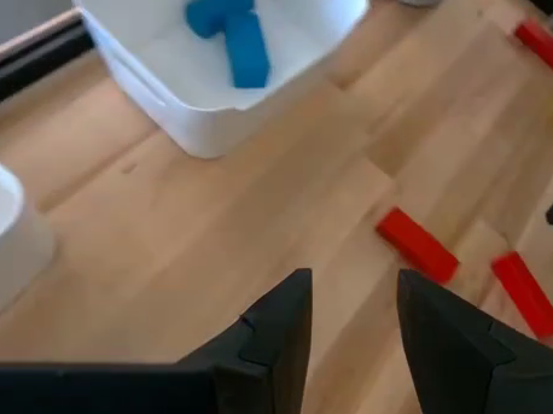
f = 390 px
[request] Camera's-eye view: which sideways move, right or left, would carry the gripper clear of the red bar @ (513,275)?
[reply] Left
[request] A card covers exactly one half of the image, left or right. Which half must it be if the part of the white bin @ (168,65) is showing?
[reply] Right
